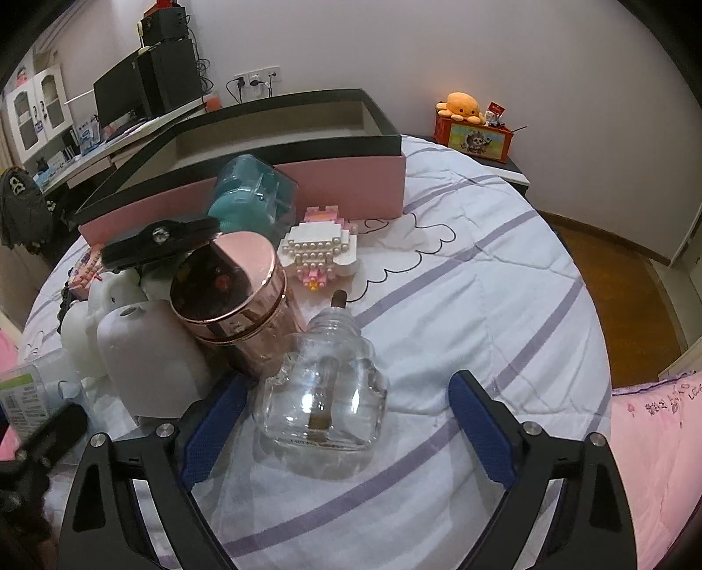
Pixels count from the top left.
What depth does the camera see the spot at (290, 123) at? 12.1 in
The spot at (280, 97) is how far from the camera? 11.1 in
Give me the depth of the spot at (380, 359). 4.6 in
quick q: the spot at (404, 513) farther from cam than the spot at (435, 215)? no
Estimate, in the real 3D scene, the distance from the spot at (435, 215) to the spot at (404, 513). 7.1 in
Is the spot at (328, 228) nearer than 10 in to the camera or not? yes
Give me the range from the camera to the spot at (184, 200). 6.1 in
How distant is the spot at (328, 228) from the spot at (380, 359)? 2.8 in
